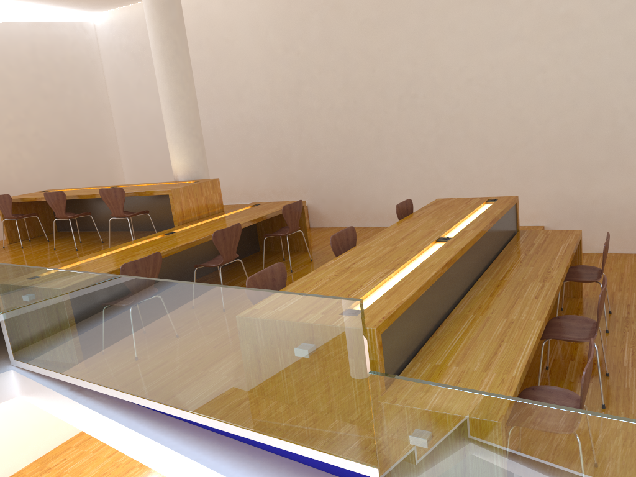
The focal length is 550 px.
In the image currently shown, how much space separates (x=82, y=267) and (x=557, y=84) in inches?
199

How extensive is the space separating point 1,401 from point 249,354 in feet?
8.33

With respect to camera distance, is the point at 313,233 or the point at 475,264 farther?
the point at 313,233

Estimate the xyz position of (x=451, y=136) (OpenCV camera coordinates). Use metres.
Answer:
(1.61, -1.22, 6.61)

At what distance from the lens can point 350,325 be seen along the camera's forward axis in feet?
7.52

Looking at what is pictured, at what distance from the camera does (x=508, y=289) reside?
11.6ft

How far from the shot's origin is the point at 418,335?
9.35 feet

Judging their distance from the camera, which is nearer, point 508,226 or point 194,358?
point 194,358

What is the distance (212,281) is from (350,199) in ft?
8.32

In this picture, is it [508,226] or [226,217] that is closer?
[508,226]

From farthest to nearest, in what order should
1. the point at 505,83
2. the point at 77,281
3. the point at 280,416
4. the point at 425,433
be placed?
the point at 505,83 → the point at 77,281 → the point at 280,416 → the point at 425,433

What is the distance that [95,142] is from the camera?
29.8 feet

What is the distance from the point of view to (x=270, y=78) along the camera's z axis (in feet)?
25.1

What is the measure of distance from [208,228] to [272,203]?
132 centimetres

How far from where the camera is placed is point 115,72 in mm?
9107

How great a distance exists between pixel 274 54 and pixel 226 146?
159cm

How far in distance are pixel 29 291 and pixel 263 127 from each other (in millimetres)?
4718

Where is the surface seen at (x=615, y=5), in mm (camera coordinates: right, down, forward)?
(2958, -2315, 5482)

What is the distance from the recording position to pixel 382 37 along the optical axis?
22.1 ft

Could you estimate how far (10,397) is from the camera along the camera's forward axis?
13.6 ft

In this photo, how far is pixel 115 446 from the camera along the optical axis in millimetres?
3553

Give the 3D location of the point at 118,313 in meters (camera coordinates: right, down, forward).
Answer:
(-1.18, 0.44, 3.25)

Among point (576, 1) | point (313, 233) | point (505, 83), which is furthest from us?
point (313, 233)
